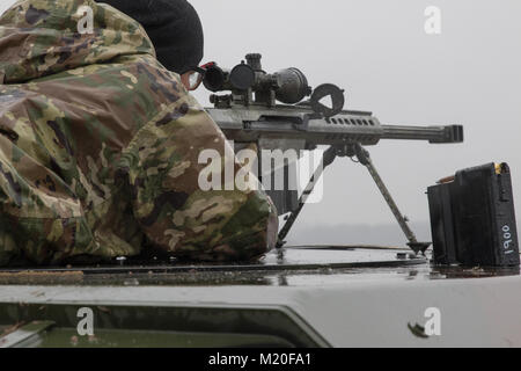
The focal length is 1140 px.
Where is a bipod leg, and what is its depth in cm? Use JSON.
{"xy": [389, 201], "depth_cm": 400.8}
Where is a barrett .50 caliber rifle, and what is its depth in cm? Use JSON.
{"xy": [305, 126], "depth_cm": 385.2}
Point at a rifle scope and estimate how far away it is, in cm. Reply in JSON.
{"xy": [258, 81], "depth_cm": 359.7}
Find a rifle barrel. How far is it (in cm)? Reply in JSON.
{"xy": [425, 133], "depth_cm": 442.8}
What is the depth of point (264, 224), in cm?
222.8
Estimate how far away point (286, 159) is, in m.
3.771
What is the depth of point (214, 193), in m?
2.214
